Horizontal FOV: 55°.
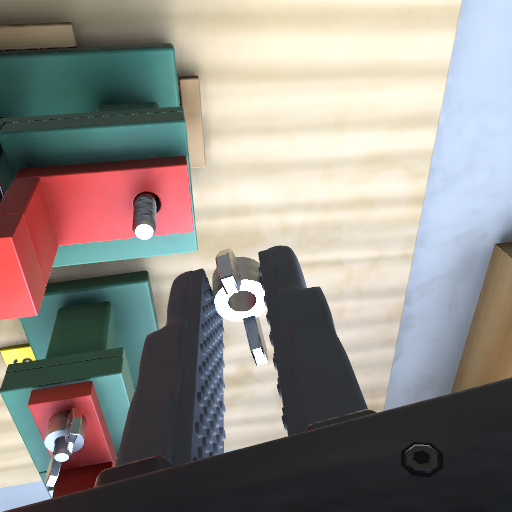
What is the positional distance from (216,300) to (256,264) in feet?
0.055

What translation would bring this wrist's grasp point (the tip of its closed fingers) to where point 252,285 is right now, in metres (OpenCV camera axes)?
(0.004, -0.001, -0.008)

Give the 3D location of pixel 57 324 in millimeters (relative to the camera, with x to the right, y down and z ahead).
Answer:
(-114, 39, 279)

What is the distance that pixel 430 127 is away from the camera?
287 mm

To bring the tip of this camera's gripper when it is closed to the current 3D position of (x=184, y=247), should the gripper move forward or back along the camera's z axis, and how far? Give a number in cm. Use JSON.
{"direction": "forward", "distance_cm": 4.9}

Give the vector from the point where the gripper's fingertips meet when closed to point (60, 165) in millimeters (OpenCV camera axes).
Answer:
(-65, -42, 22)

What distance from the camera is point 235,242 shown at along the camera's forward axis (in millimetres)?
306

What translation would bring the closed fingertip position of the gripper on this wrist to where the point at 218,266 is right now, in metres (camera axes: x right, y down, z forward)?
(-0.005, -0.007, -0.022)

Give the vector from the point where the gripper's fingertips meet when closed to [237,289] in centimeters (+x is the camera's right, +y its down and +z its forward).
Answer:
(0.0, 0.0, -2.0)

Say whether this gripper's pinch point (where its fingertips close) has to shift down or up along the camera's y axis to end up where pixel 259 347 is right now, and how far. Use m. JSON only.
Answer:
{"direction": "down", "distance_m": 0.018}

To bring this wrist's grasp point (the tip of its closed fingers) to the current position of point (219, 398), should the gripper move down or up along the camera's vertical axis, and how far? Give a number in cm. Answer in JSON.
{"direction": "down", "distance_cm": 2.4}

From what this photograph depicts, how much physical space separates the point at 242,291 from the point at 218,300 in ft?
0.044

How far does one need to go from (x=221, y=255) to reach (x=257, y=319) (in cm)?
3.2

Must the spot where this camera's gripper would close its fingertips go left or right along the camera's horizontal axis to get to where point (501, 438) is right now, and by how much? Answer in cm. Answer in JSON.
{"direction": "right", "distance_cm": 3.3}

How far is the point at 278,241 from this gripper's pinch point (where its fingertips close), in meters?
0.161

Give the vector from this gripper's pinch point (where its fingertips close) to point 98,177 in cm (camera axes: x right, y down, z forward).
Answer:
(-5.0, -3.7, 1.8)

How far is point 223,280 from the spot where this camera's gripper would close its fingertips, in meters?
0.024

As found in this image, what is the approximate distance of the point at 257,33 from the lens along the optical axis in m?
0.243

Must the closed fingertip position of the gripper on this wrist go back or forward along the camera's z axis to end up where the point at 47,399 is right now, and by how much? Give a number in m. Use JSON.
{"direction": "forward", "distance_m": 0.071}

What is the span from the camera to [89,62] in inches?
8.88
